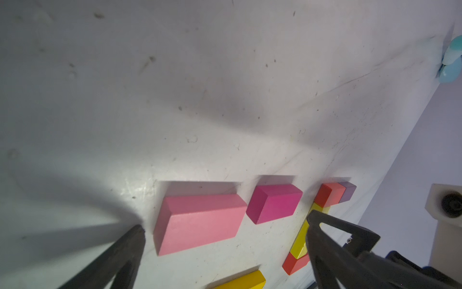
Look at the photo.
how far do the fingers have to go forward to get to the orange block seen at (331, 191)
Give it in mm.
109 millimeters
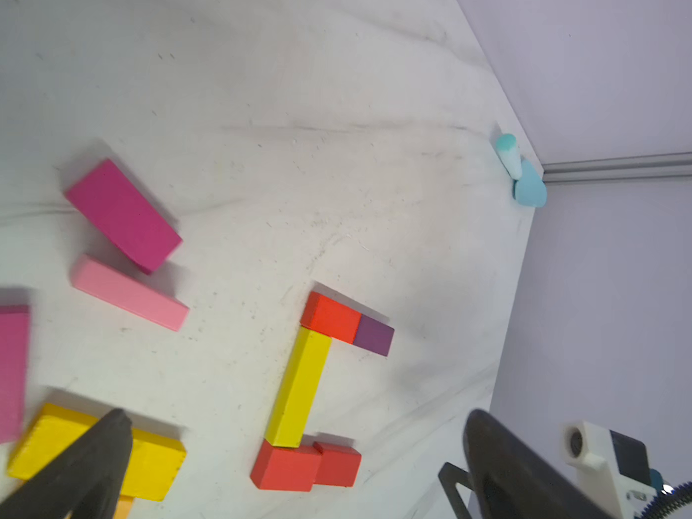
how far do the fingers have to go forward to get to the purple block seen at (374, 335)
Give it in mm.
197 millimeters
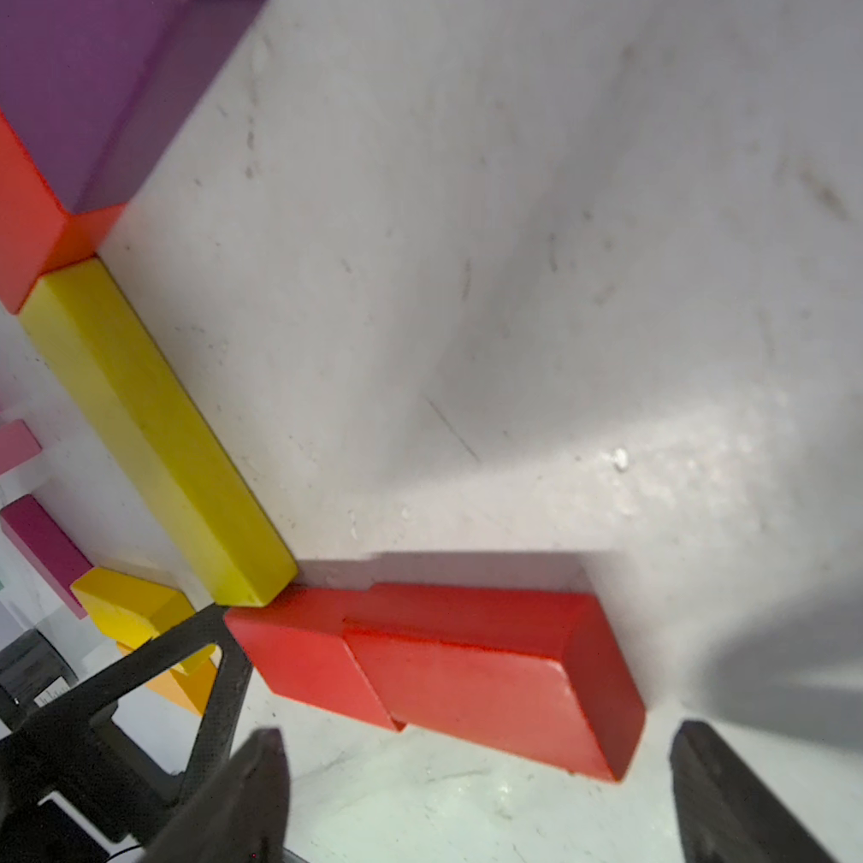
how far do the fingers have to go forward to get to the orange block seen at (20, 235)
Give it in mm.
64 millimeters
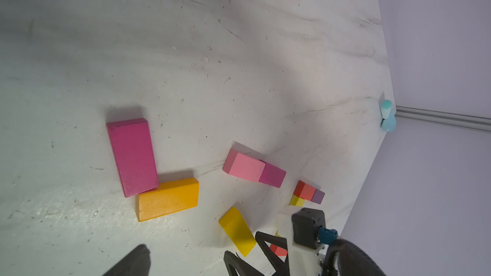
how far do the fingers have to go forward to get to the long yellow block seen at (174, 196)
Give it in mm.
91 millimeters
